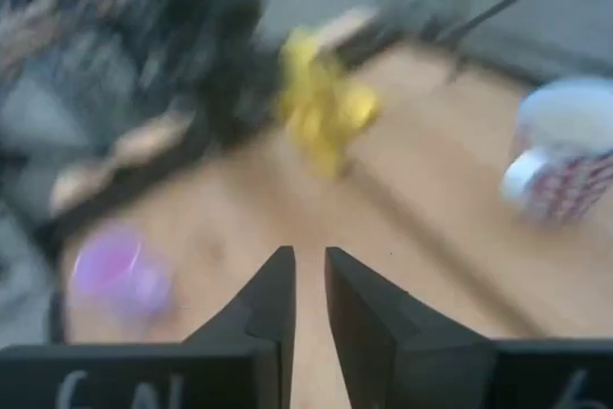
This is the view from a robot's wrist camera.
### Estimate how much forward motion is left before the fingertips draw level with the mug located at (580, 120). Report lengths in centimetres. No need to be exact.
21 cm

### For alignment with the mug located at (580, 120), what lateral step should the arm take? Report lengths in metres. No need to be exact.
Right by 0.23 m

